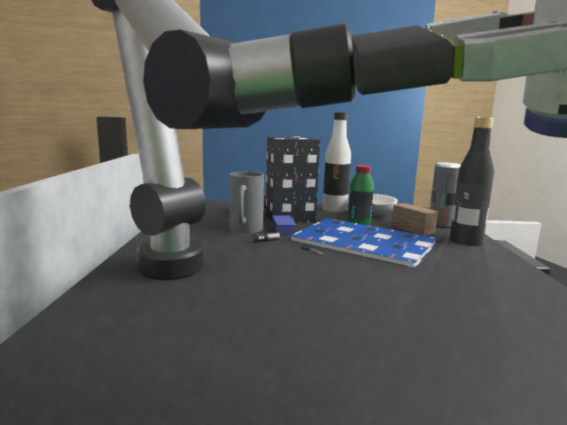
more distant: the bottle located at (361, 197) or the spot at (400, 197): spot at (400, 197)
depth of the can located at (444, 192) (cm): 85
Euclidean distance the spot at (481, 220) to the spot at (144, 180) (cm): 58
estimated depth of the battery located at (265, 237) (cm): 74
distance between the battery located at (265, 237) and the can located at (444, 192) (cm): 39
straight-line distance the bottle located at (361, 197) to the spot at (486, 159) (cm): 24
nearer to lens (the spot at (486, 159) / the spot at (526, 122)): spot at (526, 122)
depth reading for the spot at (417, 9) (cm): 123
